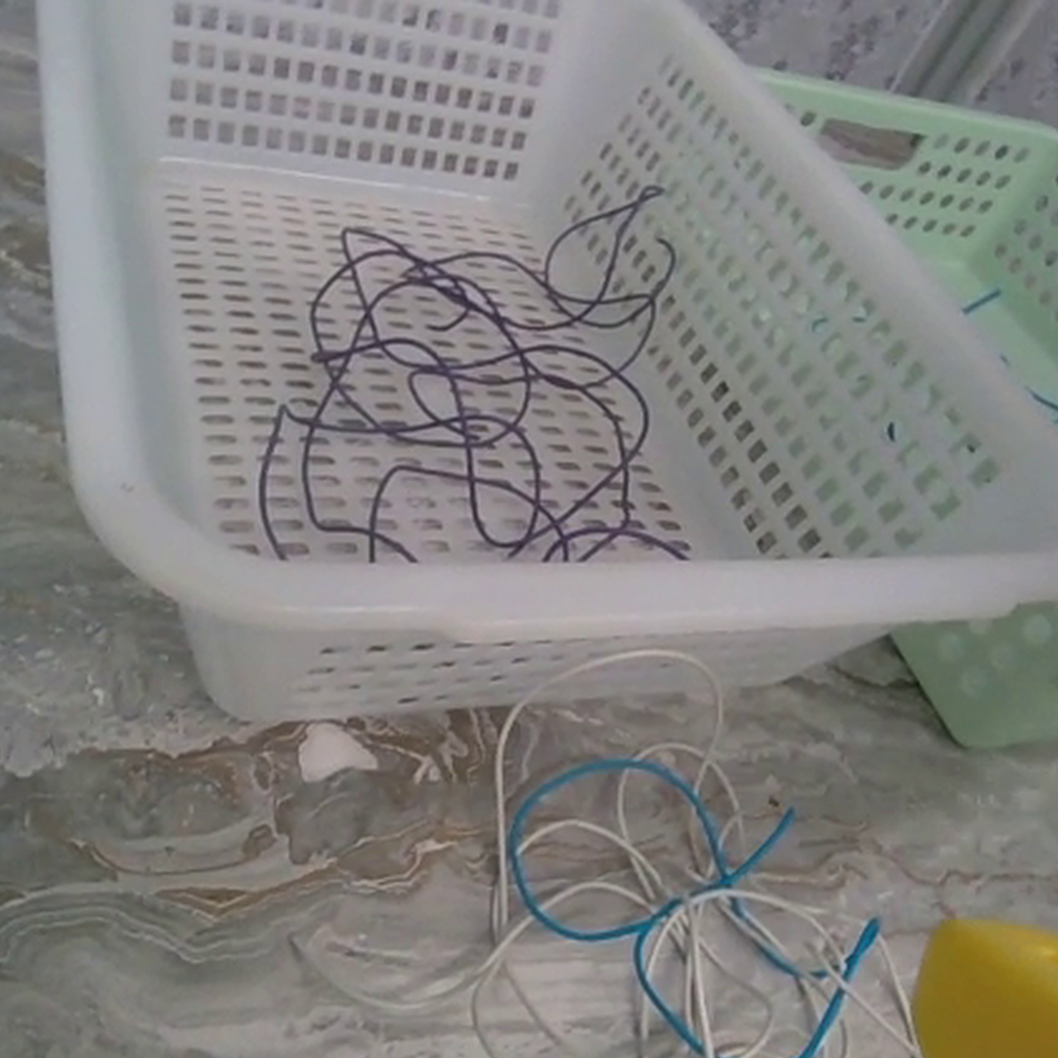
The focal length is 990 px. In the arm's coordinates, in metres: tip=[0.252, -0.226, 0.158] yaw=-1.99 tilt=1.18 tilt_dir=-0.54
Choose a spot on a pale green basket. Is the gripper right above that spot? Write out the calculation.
Pale green basket: at (1001, 677)
Going straight down, the gripper lands: below the picture
Gap right in the picture ≈ 0.225 m
Gap up in the picture ≈ 0.155 m
Picture right, in the arm's axes = (cos(yaw), sin(yaw)) = (cos(-1.99), sin(-1.99)) = (-0.407, -0.913)
Picture up, in the arm's axes = (-sin(yaw), cos(yaw)) = (0.913, -0.407)
Move = gap right × picture right + gap up × picture up = 0.225 × (-0.407, -0.913) + 0.155 × (0.913, -0.407) = (0.050, -0.269) m
Target = tip + move = (0.252, -0.226) + (0.050, -0.269) = (0.302, -0.495) m
Distance to move = √(0.050² + (-0.269)²) = 0.274 m
Lined up (within 0.02 m)? 0.274 ≥ 0.02, so no
